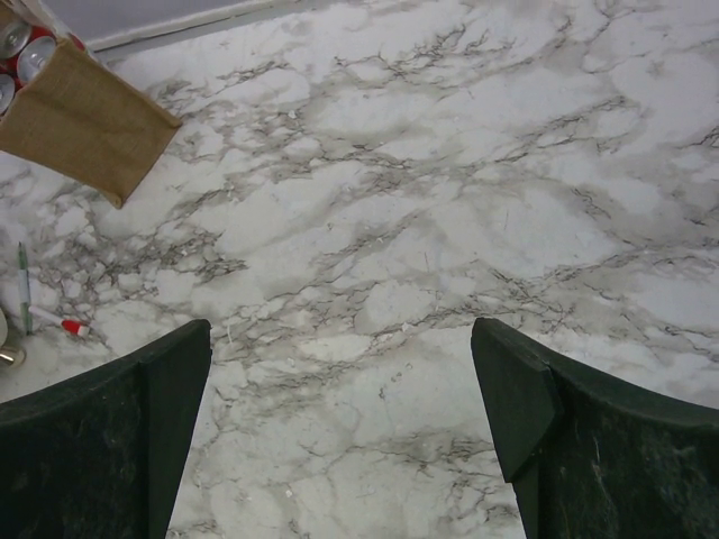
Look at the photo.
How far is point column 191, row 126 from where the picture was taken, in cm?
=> 55.9 cm
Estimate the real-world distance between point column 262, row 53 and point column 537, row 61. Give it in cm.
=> 32.6 cm
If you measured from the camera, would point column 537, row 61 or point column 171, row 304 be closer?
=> point column 537, row 61
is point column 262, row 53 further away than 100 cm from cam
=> no
